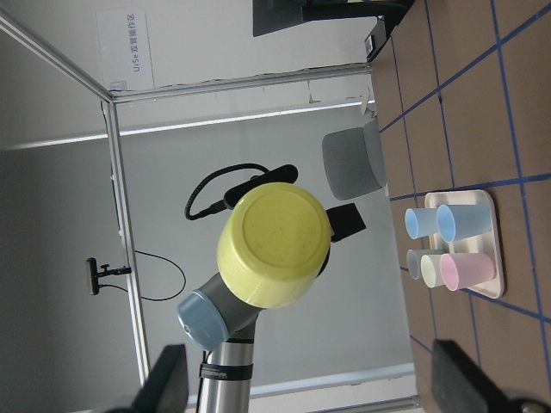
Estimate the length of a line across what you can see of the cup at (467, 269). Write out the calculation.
Physical size: about 6.6 cm
Endpoints: (466, 253), (469, 286)
Size in the image = sqrt((469 - 466)^2 + (286 - 253)^2) = 33 px
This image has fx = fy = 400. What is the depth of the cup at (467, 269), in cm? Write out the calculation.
Distance from the camera = focal length * physical size / size in the image = 400 * 6.6 / 33 = 80.0 cm
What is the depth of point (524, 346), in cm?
73.5
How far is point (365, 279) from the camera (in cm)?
259.0
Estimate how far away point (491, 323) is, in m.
0.844
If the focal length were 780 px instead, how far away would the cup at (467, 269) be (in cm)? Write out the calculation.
Distance from the camera = focal length * physical size / size in the image = 780 * 6.6 / 33 = 156.0 cm
